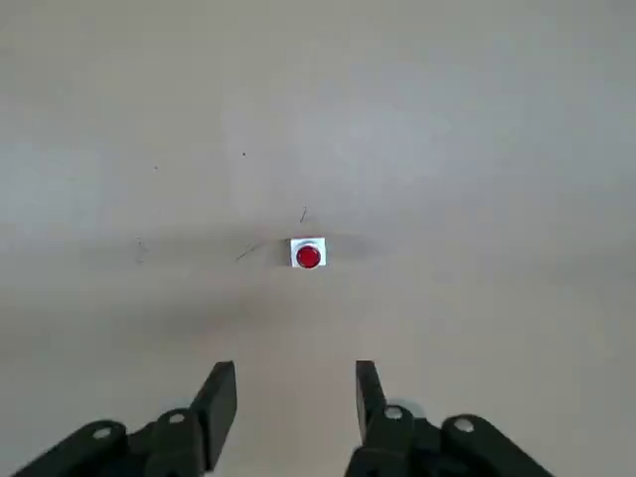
Q: Say the depth of the red button switch.
[1] 0.152 m
[2] 0.245 m
[3] 0.095 m
[4] 0.395 m
A: 4
Q: To line the tool tip up with the red button switch, do you move up or down in the image?
[1] up
[2] down
A: 1
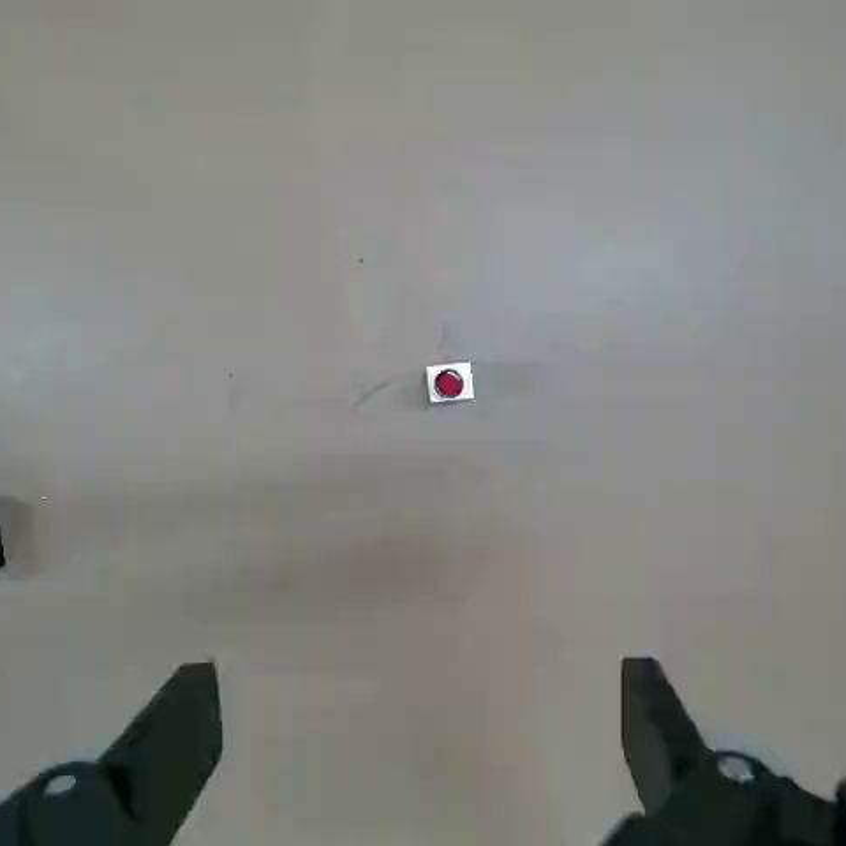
Q: Say the depth of the red button switch.
[1] 1.429 m
[2] 0.551 m
[3] 0.887 m
A: 2
Q: To line the tool tip up with the red button switch, do you move up or down in the image?
[1] down
[2] up
A: 2
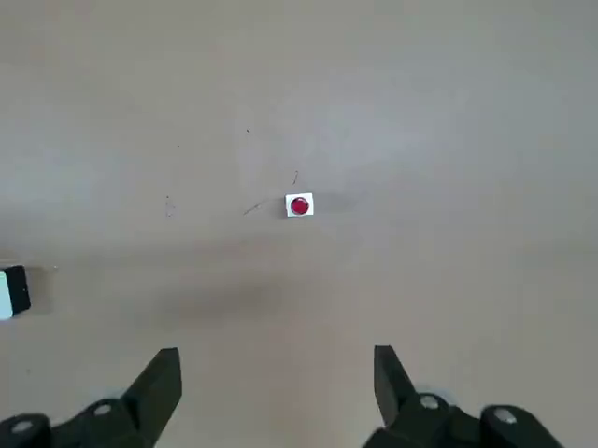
Q: Say the depth of the red button switch.
[1] 0.476 m
[2] 0.829 m
A: 1
Q: To line the tool tip up with the red button switch, do you move up or down in the image?
[1] down
[2] up
A: 2
